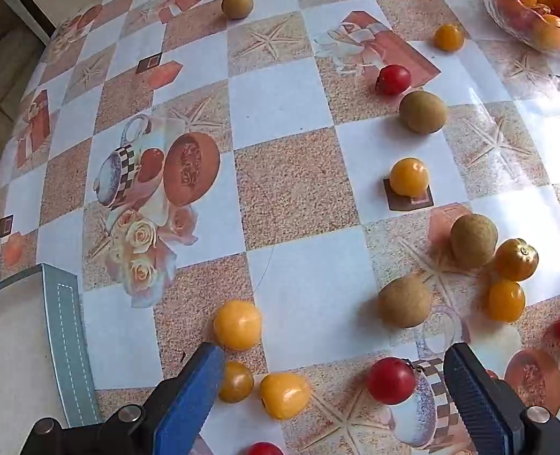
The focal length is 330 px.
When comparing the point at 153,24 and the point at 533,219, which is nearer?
the point at 533,219

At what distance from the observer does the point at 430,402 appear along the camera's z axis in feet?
0.449

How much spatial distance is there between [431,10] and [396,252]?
8.53 inches

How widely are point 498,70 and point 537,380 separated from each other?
21.4cm

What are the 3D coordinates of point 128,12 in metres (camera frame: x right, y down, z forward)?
(-0.197, -0.265, 0.313)

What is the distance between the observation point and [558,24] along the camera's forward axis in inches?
5.92

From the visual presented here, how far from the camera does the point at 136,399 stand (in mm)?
171

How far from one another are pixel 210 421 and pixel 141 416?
106 millimetres

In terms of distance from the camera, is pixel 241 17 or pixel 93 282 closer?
pixel 93 282

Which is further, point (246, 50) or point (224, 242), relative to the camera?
point (246, 50)

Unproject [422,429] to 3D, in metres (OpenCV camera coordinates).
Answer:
(0.070, 0.102, 0.133)

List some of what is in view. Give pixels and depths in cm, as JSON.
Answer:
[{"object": "yellow tomato", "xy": [283, 394], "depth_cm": 13.7}, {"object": "red tomato", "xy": [390, 379], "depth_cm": 12.9}, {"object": "table", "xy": [277, 116], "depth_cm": 20.6}, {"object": "white tray", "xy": [62, 320], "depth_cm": 16.5}]

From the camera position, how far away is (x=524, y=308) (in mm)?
138

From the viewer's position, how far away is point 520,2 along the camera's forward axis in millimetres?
149

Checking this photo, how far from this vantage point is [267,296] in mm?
172

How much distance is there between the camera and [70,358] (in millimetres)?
159

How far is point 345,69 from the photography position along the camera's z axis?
20.8 cm

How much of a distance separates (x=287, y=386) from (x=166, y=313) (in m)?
0.085
